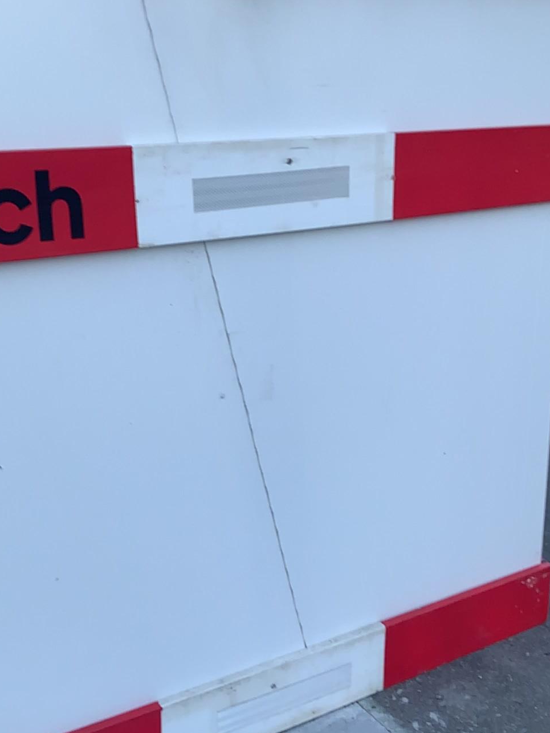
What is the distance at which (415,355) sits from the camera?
1710mm

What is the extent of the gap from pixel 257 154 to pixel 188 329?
0.97 feet

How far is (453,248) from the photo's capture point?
1.69m

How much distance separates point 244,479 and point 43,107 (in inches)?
27.4

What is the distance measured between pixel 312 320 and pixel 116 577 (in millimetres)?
538

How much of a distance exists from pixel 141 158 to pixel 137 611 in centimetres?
74

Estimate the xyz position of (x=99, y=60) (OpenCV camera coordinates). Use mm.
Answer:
(-246, -429, 1261)

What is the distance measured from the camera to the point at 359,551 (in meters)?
1.75

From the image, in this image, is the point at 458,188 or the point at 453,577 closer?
the point at 458,188

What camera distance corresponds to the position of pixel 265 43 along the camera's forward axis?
1.40m

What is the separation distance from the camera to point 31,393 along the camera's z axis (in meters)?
1.32

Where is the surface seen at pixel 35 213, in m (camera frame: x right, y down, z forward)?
(-0.33, -0.21, 1.24)

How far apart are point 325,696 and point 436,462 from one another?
50 centimetres

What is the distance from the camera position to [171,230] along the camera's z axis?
1365 mm

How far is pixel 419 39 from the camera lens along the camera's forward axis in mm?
1556

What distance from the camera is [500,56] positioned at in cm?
166

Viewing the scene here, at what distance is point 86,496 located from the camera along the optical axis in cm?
141

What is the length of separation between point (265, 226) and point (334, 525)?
0.59 metres

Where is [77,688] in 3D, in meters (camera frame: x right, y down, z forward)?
(-0.32, 0.53, 1.49)
